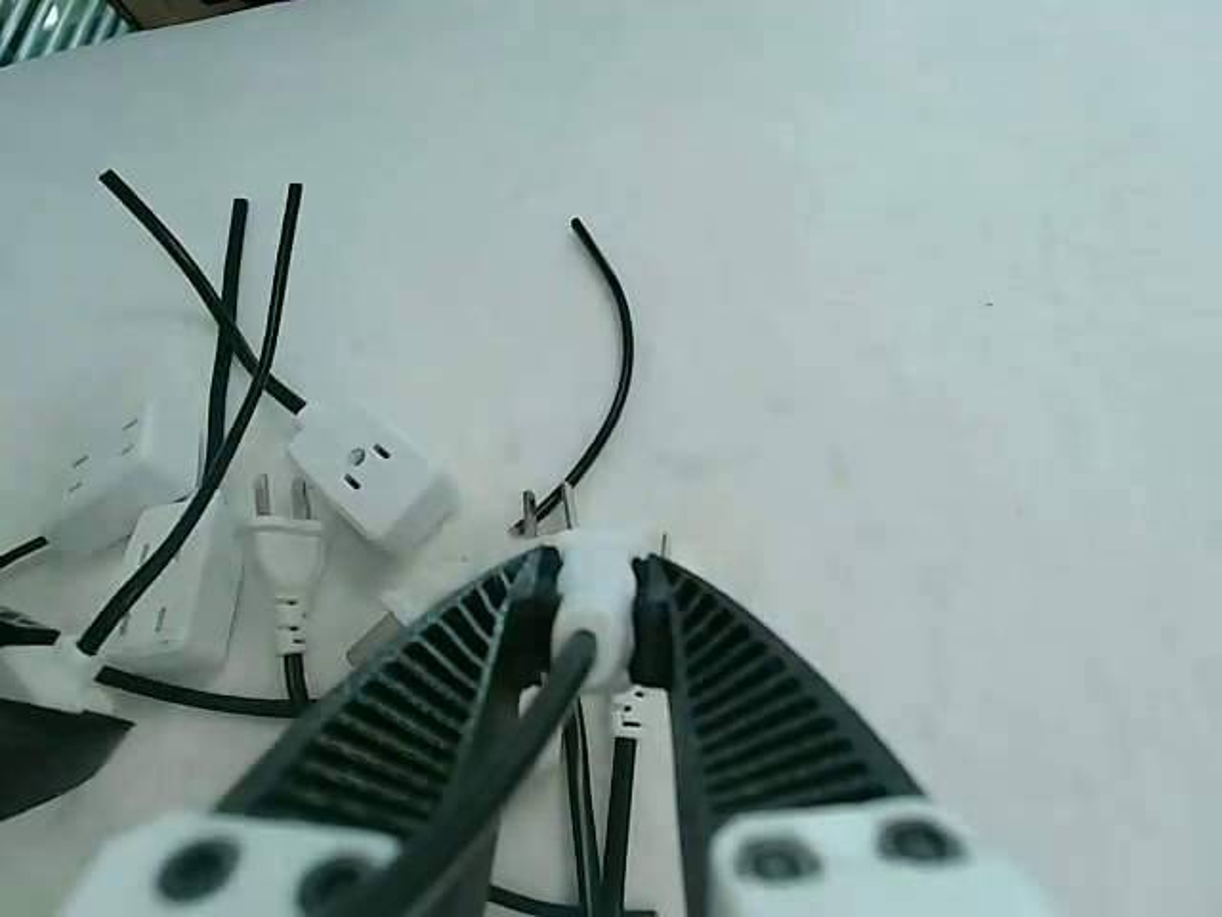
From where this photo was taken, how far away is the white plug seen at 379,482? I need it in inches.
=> About 9.7 in.
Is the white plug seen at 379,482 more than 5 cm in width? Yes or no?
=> No.
